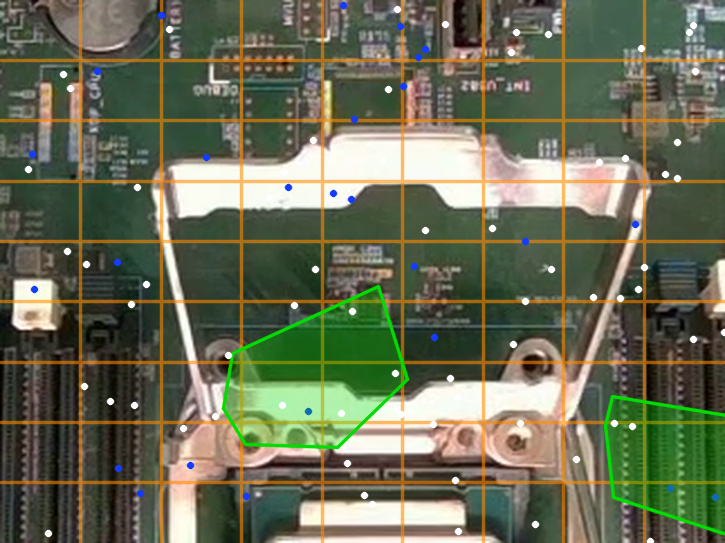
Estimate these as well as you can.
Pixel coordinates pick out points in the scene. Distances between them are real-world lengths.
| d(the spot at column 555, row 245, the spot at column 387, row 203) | 32 millimetres. |
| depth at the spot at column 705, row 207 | 164 millimetres. |
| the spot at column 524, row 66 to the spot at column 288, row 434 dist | 79 millimetres. |
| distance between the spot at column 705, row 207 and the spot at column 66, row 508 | 127 millimetres. |
